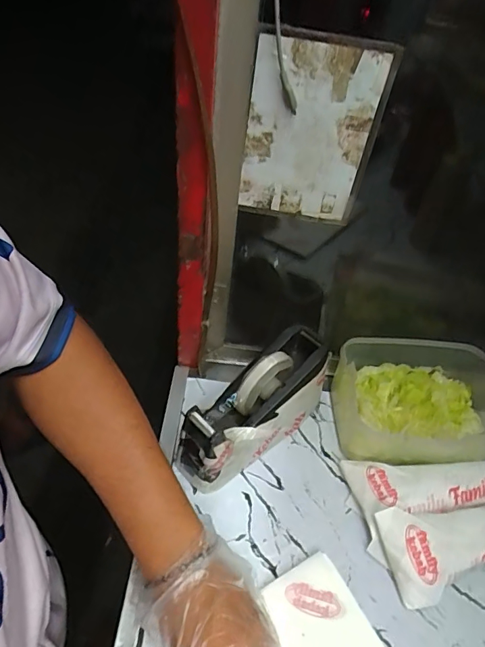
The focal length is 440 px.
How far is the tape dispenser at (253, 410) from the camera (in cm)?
52.0
